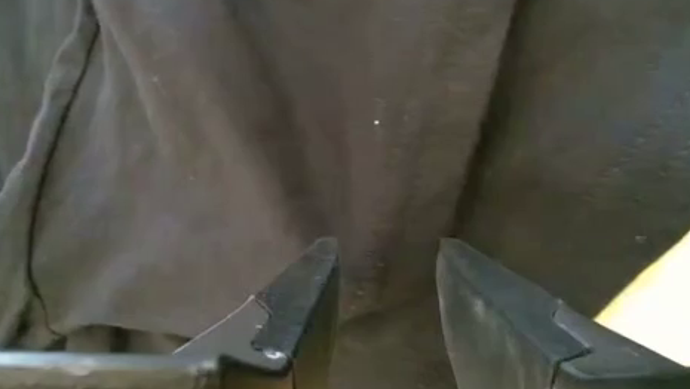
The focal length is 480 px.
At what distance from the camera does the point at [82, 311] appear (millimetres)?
167 mm.
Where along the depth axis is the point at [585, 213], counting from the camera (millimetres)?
Depth: 106 mm.
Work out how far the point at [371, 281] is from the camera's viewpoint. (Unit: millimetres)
It's roughly 124 mm from the lens.
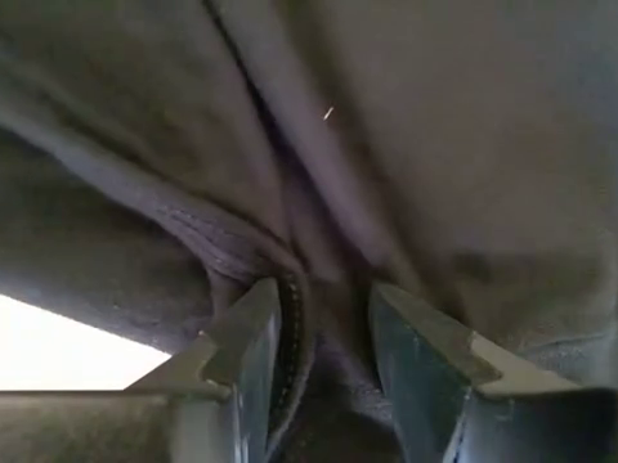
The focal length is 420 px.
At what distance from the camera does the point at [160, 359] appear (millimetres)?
108 mm.
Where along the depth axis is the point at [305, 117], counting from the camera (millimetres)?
Depth: 99 mm.
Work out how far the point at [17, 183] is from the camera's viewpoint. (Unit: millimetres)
It's roughly 95 mm from the lens.
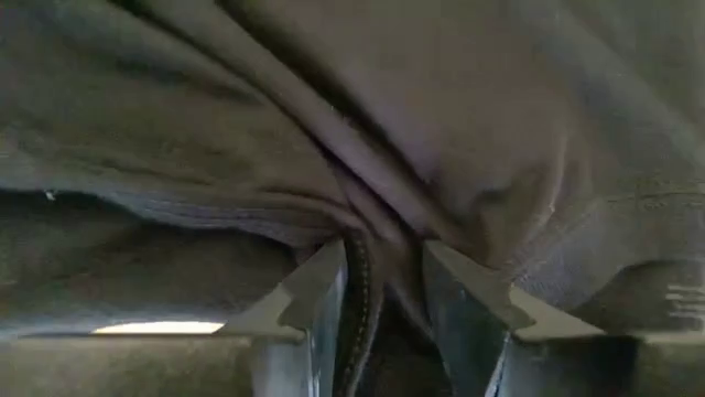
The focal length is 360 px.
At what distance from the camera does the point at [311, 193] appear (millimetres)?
97 mm.
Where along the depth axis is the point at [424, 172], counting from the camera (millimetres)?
Depth: 104 mm.
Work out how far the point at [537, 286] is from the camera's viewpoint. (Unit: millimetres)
It's roughly 110 mm from the lens.
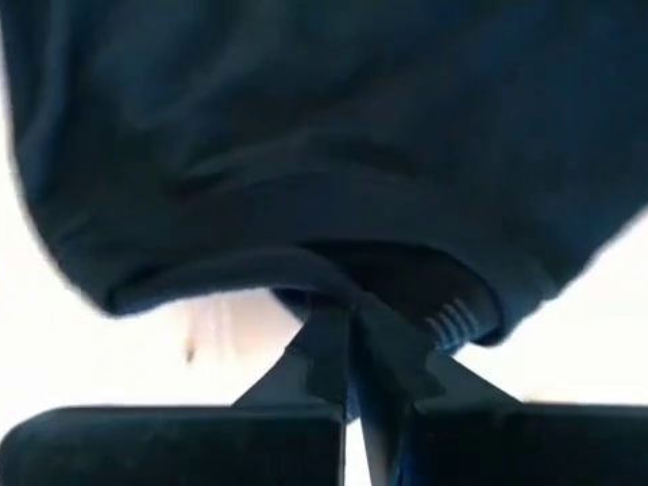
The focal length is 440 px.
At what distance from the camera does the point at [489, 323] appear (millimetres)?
146 mm.
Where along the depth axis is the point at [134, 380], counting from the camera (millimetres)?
Depth: 157 mm.
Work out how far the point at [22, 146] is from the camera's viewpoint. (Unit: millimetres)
It's roughly 156 mm from the lens.
